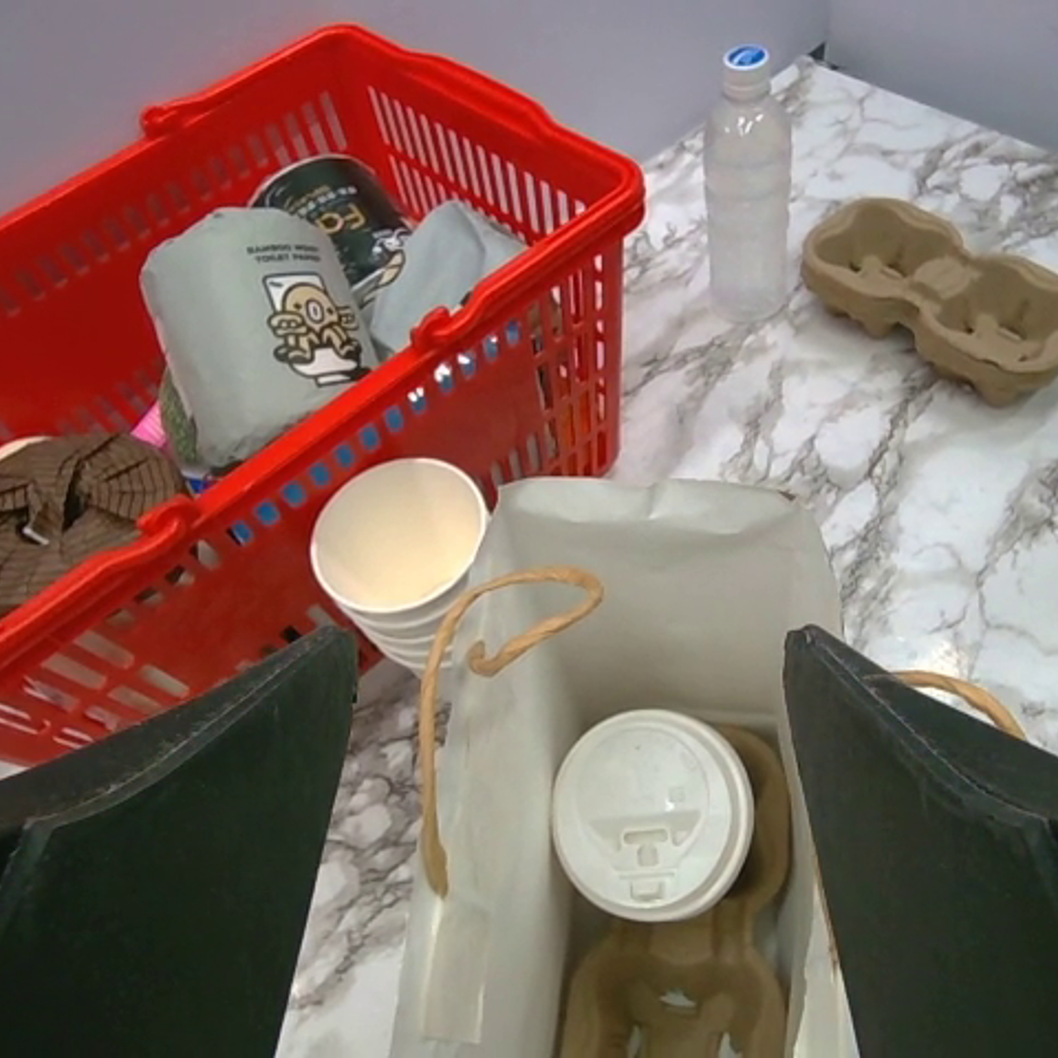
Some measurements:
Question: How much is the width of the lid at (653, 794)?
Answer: 8.6cm

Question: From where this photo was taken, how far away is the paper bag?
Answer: 33.2cm

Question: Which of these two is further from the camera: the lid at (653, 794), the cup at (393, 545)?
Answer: the cup

